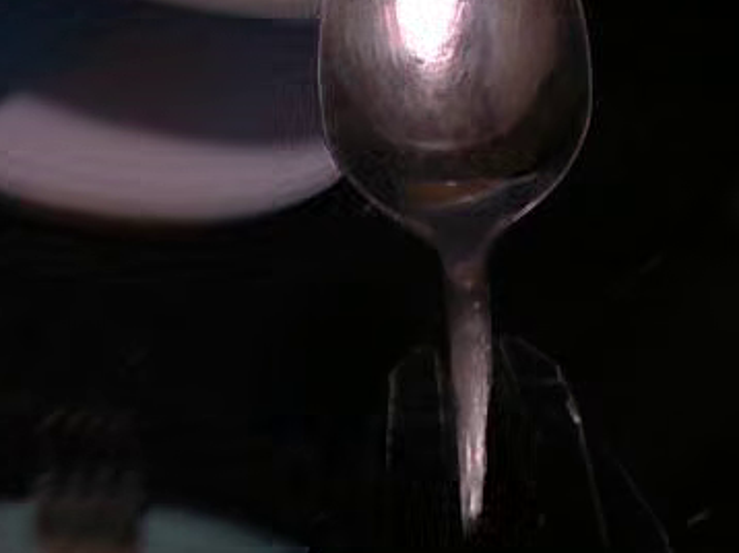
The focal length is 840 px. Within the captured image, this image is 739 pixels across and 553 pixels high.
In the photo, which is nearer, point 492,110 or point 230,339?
point 492,110

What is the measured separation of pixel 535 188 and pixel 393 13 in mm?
32

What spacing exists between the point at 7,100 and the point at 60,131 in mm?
20

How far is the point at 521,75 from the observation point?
0.116 m

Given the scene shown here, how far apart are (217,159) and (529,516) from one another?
10.32 inches

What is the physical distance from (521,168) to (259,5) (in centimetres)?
18.1

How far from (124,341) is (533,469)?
0.677 feet

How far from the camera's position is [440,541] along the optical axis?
0.075 m

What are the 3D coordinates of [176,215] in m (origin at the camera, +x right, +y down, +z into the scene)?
(-0.072, -0.023, 0.318)

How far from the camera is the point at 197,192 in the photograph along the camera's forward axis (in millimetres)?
315

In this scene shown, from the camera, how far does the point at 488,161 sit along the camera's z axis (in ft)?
0.384

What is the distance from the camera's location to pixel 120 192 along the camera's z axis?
30.2 cm

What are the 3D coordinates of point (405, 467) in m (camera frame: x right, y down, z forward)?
(0.004, 0.018, 0.082)

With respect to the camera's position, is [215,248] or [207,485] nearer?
[207,485]

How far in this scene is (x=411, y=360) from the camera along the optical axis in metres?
0.096

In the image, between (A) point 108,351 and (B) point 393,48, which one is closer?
(B) point 393,48

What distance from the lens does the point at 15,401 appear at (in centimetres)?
23.4

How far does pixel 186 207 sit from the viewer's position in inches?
12.36

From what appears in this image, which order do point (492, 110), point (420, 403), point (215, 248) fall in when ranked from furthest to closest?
1. point (215, 248)
2. point (492, 110)
3. point (420, 403)

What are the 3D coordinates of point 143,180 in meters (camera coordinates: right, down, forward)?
(-0.081, -0.035, 0.306)

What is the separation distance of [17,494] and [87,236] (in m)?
0.111

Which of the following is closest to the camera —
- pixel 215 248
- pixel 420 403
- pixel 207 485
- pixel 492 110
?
pixel 420 403

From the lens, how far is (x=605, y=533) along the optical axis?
0.243 feet
